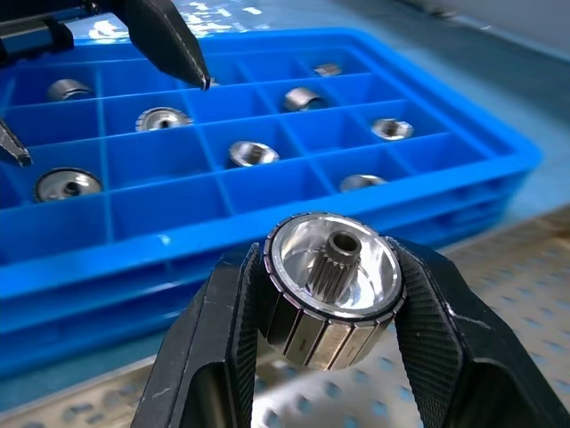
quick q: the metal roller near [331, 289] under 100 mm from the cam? yes
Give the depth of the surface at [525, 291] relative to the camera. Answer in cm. ~20.8 cm
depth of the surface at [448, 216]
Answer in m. ~0.202 m
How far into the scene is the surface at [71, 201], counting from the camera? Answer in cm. ~16.7 cm
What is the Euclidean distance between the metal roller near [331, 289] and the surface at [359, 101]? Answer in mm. ~265 mm
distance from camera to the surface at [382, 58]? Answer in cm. ~30.0 cm
